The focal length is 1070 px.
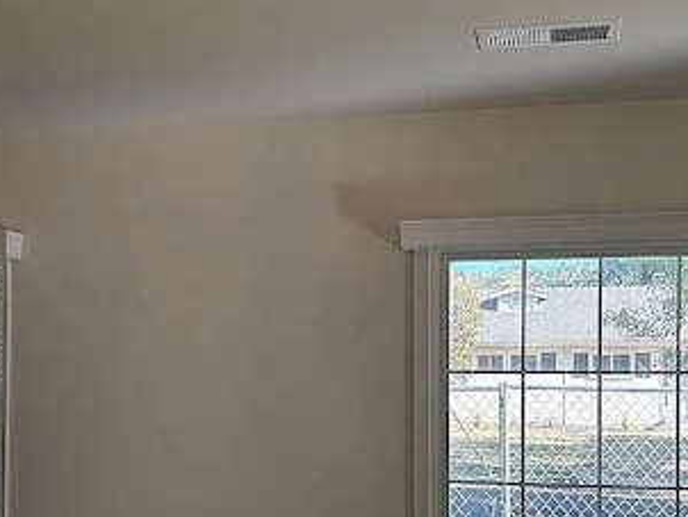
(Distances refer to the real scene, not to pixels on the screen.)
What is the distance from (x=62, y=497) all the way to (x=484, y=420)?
1.65 m

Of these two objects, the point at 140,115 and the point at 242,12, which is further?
the point at 140,115

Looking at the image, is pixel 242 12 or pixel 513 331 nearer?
pixel 242 12

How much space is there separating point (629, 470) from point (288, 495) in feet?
4.04

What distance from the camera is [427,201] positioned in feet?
13.0

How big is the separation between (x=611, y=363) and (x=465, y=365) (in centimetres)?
51

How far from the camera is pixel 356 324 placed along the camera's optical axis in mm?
3951

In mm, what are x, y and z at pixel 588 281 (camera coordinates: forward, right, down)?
(3884, 869, 86)

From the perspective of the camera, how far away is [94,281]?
4.13m

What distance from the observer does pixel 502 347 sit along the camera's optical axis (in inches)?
154

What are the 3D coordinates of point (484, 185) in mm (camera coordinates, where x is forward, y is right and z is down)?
(3921, 500, -257)

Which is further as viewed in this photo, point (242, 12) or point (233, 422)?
point (233, 422)

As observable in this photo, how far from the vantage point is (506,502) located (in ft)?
12.7

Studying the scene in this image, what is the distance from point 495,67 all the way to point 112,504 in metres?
2.15

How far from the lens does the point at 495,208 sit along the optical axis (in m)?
3.90

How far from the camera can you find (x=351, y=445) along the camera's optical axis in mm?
3915

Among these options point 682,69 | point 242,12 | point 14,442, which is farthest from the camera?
point 14,442

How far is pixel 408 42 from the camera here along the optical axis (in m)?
3.11

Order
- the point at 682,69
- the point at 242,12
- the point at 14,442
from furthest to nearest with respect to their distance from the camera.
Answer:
the point at 14,442 > the point at 682,69 > the point at 242,12

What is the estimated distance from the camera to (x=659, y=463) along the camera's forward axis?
3.81 meters

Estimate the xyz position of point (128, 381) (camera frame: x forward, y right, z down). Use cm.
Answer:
(407, -83, 47)

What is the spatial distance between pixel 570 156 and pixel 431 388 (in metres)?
0.96

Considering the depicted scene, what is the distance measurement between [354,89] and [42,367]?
1.64 m
